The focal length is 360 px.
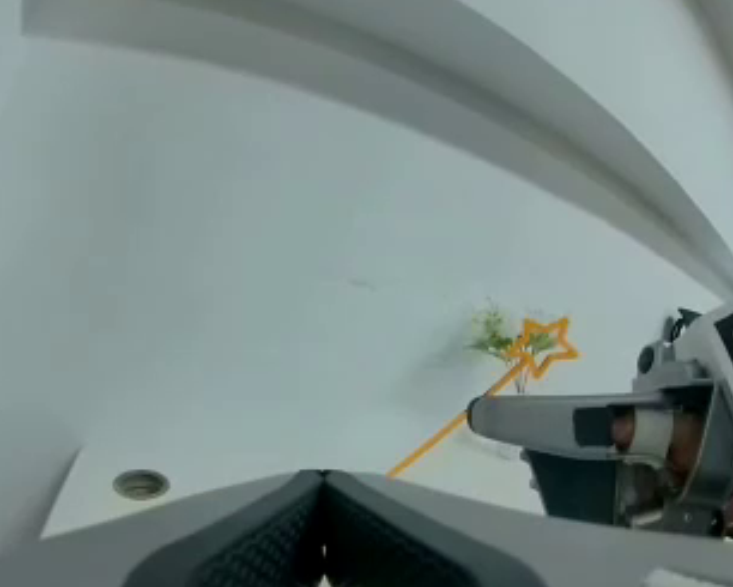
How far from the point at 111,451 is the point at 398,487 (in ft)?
1.632

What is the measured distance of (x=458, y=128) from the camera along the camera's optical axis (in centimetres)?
67.5

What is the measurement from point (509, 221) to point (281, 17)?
584 mm

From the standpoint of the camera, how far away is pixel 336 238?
1.837ft

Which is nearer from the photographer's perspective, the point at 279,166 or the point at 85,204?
the point at 85,204

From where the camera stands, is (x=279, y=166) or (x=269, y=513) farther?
(x=279, y=166)

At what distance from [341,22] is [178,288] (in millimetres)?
525

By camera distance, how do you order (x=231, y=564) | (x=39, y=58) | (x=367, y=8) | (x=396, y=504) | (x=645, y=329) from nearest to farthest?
(x=231, y=564), (x=396, y=504), (x=39, y=58), (x=367, y=8), (x=645, y=329)

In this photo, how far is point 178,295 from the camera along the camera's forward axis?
1.479ft

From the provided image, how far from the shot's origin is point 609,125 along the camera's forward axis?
73.0 cm

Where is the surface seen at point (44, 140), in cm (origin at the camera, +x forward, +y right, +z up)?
(34.8, -42.2, 20.8)

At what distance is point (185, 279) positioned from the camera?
1.491 feet

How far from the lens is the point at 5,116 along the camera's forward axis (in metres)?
0.316

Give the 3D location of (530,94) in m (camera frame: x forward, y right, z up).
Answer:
(0.689, 0.355, 0.417)

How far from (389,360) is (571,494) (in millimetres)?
430

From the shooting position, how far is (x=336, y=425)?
0.575 metres

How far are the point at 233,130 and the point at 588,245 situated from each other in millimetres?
906

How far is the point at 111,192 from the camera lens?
400 mm

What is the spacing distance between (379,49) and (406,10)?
3.67 inches

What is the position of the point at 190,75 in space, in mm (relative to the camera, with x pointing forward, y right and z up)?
(438, -248, 320)

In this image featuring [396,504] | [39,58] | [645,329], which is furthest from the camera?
[645,329]

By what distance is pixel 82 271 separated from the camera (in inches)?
15.25

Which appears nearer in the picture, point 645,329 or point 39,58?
point 39,58
